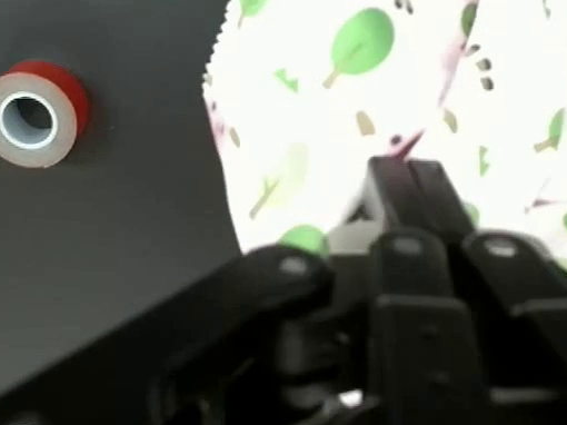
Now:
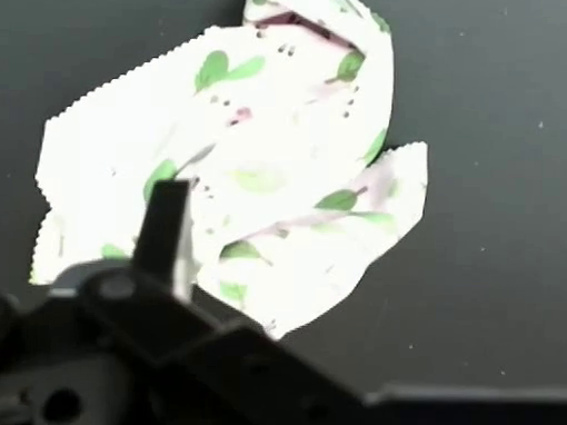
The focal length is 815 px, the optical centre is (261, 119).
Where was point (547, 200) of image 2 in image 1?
out of view
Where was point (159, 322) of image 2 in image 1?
on the gripper
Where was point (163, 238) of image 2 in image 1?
on the gripper
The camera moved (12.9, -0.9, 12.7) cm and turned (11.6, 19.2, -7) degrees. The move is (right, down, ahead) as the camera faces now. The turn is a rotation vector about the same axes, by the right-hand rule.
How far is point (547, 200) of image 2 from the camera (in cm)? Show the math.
Match in image 1: out of view, so can't triangulate
Depth ≈ 36.5 cm
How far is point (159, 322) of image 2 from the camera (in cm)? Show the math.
Match in image 1: it moves with the camera, so can't triangulate
Depth ≈ 10.7 cm
